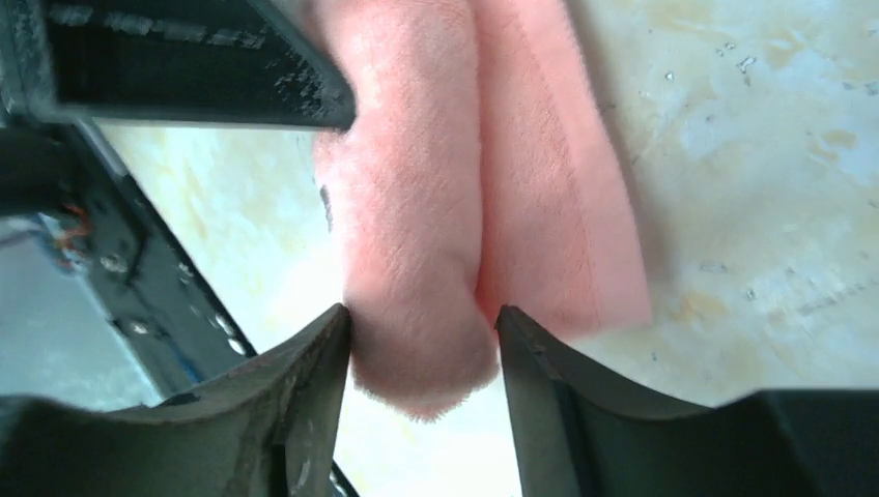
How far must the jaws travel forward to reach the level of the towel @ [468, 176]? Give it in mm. 25 millimetres.
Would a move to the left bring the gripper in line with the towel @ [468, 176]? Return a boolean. False
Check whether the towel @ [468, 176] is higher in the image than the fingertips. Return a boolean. True.
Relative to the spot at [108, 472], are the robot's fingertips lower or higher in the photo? Higher.
